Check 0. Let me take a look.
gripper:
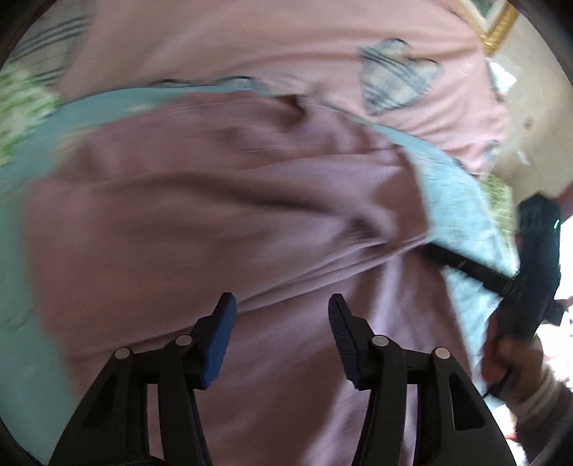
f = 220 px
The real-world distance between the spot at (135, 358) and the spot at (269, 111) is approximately 30.9 cm.
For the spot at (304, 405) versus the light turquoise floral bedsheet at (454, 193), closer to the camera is the spot at (304, 405).
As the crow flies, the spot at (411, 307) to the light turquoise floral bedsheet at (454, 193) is 36.3 cm.
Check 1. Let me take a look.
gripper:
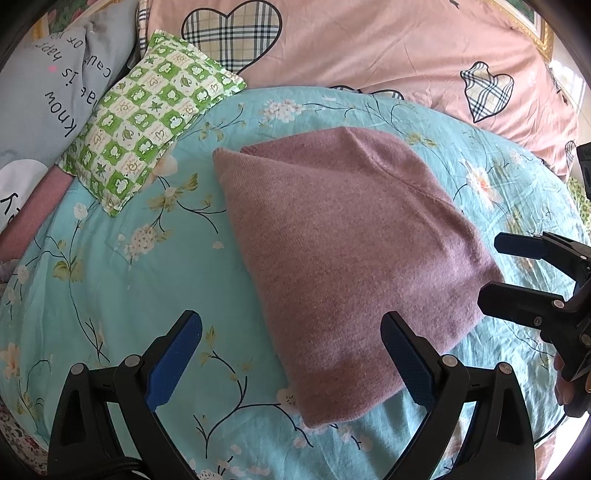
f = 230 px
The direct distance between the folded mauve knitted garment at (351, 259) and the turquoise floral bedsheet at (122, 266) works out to 25.6 cm.
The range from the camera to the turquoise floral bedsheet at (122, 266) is 22.2 cm.
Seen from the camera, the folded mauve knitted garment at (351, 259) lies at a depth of 16.4 cm.
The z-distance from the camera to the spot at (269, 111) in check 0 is 27.0 cm.
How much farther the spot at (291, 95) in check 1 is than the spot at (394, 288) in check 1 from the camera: 20.3 cm.
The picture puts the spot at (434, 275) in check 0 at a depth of 29.5 cm.
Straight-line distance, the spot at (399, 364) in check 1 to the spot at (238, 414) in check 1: 13.8 cm.
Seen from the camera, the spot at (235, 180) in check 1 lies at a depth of 22.2 cm.
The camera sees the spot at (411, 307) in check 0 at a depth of 27.3 cm.
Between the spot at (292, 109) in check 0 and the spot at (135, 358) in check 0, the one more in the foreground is the spot at (135, 358) in check 0.
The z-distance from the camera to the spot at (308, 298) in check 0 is 22.0 cm.
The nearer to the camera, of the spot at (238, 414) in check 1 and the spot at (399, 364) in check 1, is the spot at (399, 364) in check 1.
